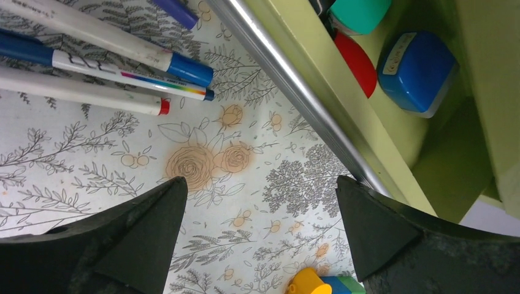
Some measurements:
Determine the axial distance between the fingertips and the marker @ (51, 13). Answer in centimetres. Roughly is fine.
About 7 cm, forward only.
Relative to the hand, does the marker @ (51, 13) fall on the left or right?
The marker @ (51, 13)? left.
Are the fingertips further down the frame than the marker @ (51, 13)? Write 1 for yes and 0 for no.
1.
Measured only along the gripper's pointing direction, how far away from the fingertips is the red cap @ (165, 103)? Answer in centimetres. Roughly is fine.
Approximately 7 cm.
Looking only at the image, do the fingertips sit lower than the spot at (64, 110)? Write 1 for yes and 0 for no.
1.
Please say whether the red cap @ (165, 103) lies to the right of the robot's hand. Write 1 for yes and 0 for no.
0
